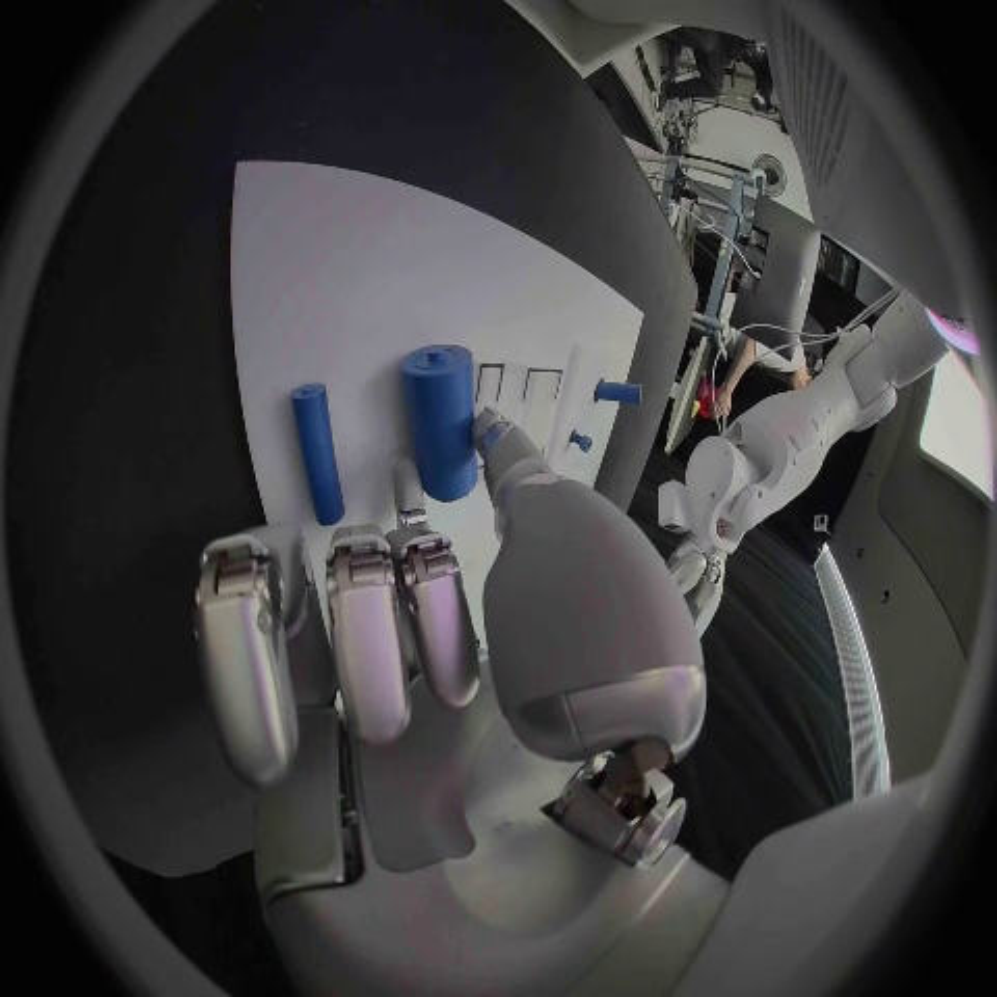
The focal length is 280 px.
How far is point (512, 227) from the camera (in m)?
0.132
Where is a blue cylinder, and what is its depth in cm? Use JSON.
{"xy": [310, 399], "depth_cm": 8.9}
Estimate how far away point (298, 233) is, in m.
0.069
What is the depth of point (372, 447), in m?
0.131
